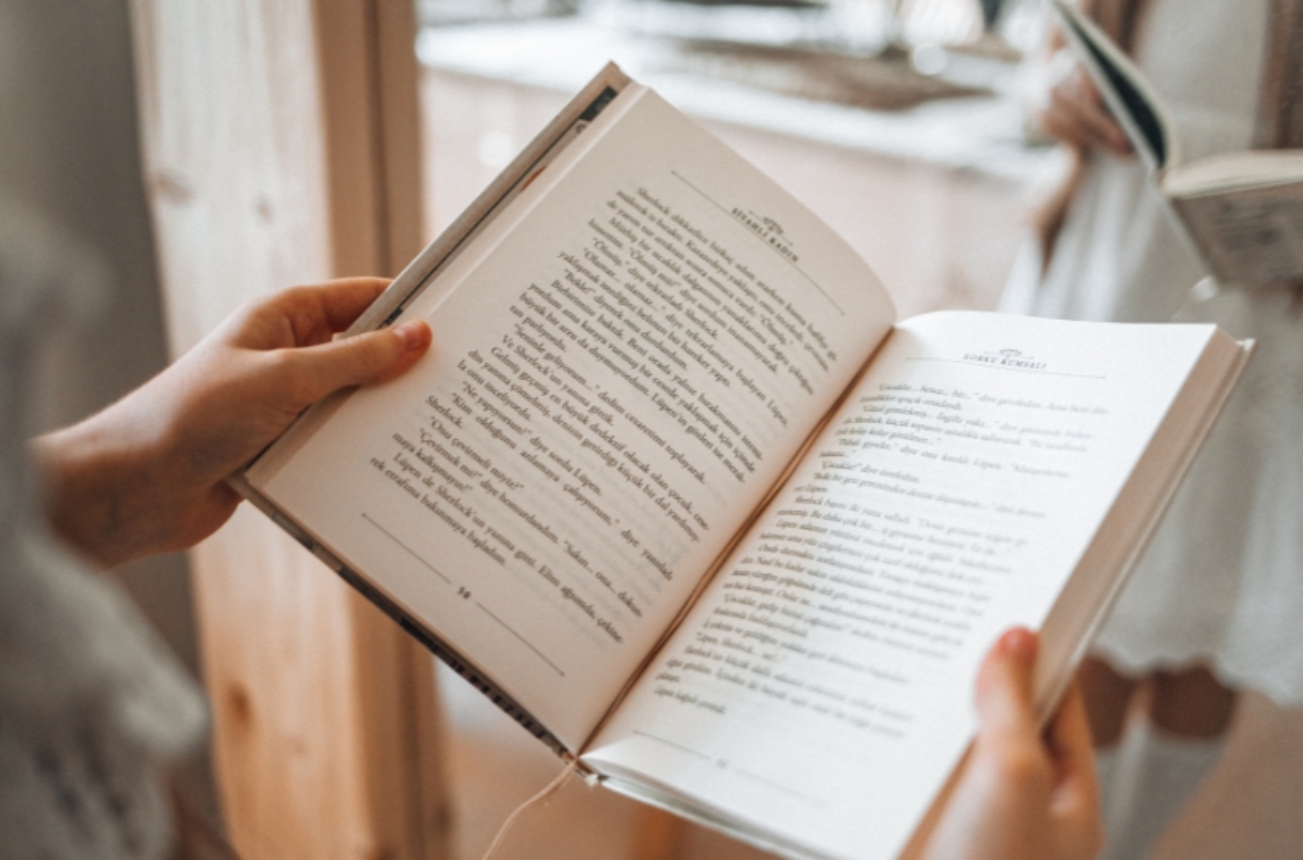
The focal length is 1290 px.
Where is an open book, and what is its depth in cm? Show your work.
Pixel: (730, 480)
Opposite edges: (317, 409), (1127, 560)
Apparent span = √((1127 - 317)² + (560 - 409)²) = 824 px
Physical span ≈ 24.0 cm
Distance from the camera = focal length × physical span / apparent span = 1290 × 24.0 / 824 = 37.6 cm
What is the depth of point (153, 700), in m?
0.246
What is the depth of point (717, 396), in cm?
39.7
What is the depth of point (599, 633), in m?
0.373
